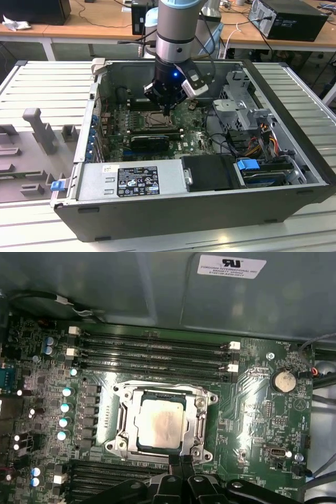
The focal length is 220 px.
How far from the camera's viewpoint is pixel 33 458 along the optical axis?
8.24 inches

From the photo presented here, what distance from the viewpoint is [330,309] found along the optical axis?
141 millimetres

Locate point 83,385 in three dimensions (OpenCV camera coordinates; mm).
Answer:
(-82, 7, 213)

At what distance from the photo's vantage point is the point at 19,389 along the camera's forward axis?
202 mm

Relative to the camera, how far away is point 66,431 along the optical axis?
0.21m

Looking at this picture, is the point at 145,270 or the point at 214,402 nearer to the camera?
the point at 145,270

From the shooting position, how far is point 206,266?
10.8 centimetres

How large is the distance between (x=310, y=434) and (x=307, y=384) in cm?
5.4

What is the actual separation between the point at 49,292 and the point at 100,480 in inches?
6.63

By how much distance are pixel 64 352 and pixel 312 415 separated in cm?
25.9

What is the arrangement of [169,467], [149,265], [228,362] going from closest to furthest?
[149,265] < [169,467] < [228,362]

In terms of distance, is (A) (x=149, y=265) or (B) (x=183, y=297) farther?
(B) (x=183, y=297)

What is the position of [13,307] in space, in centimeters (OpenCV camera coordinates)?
(-12.2, -5.6, 17.2)

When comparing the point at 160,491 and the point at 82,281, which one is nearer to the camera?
the point at 160,491

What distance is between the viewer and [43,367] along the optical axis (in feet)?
0.70

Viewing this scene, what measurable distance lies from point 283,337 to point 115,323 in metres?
0.16

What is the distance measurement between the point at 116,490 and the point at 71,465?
0.404 feet

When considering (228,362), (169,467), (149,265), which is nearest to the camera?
(149,265)

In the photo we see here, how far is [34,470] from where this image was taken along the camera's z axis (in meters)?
0.20

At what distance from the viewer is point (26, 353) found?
0.21 m

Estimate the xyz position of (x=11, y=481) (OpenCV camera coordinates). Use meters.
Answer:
(-0.152, 0.099, 0.209)

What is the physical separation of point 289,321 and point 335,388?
11.5 centimetres

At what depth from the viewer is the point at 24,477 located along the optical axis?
208 millimetres
